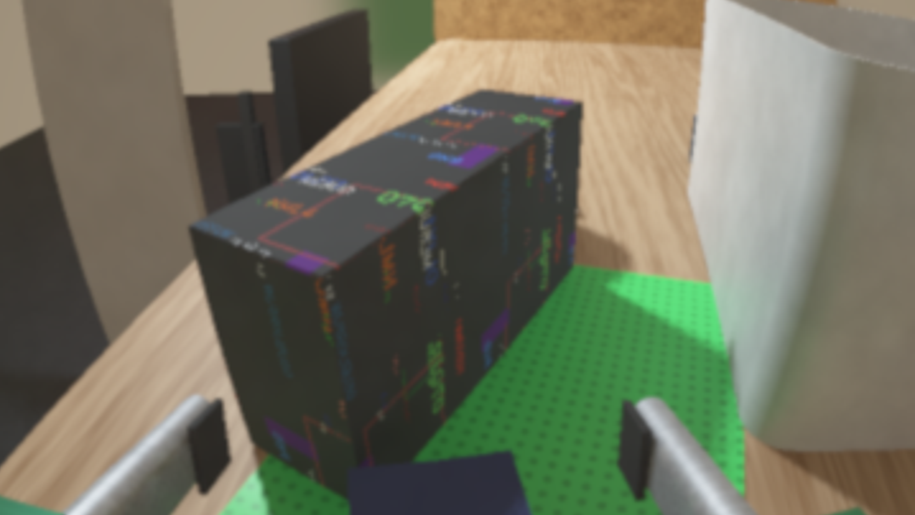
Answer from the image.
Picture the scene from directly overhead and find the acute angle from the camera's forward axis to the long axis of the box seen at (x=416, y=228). 32 degrees
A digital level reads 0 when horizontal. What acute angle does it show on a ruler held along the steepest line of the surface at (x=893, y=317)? 90 degrees
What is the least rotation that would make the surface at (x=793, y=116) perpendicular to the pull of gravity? 90 degrees
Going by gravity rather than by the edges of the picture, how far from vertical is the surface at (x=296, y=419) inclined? 0 degrees
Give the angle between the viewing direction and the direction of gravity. 60 degrees
